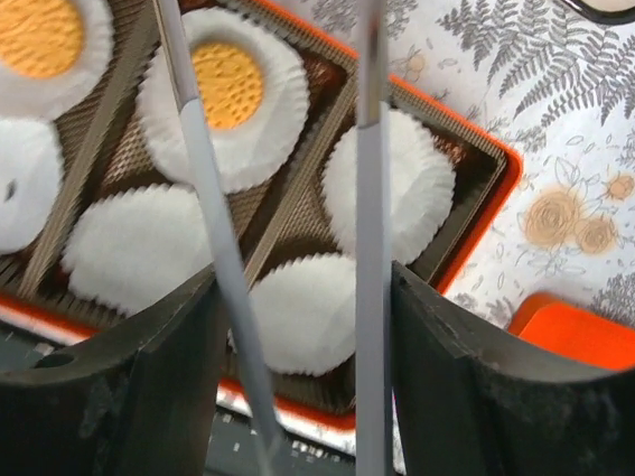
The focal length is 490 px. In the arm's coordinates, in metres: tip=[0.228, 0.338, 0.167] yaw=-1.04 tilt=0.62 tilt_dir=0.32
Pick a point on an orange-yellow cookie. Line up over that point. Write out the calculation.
Orange-yellow cookie: at (34, 17)
Going straight down, the gripper lands at: (270, 178)
Error right in the picture: about -0.120 m
Error up in the picture: about 0.089 m
Picture right, in the arm's axes = (cos(yaw), sin(yaw)) = (cos(-1.04), sin(-1.04)) = (0.506, -0.862)
Picture up, in the arm's axes = (-sin(yaw), cos(yaw)) = (0.862, 0.506)
Move = error right * picture right + error up * picture up = -0.120 * (0.506, -0.862) + 0.089 * (0.862, 0.506) = (0.016, 0.148) m
Target = tip + move = (0.228, 0.338) + (0.016, 0.148) = (0.244, 0.486) m
Length of the move = sqrt(0.016^2 + 0.148^2) = 0.149 m
Lined up before the move (within 0.02 m)? 0.149 >= 0.02, so no
